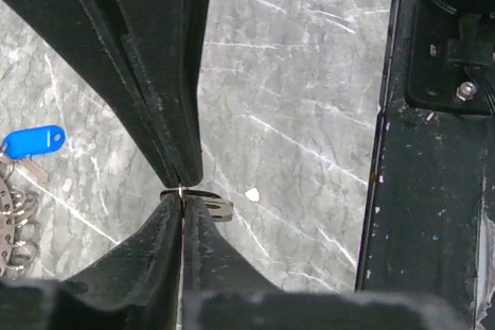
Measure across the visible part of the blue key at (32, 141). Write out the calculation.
True size ≈ 4.8 cm
Edge pixels: (2, 147), (65, 135)
Apparent size = sqrt((65 - 2)^2 + (147 - 135)^2) = 64 px
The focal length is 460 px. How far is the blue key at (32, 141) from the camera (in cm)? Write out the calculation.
Distance from the camera = focal length * true size / apparent size = 460 * 4.8 / 64 = 34.5 cm
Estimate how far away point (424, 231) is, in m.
0.281
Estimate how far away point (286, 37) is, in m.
0.349
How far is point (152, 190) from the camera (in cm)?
32.1
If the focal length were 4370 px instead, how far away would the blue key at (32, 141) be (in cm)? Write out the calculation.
Distance from the camera = focal length * true size / apparent size = 4370 * 4.8 / 64 = 327.8 cm
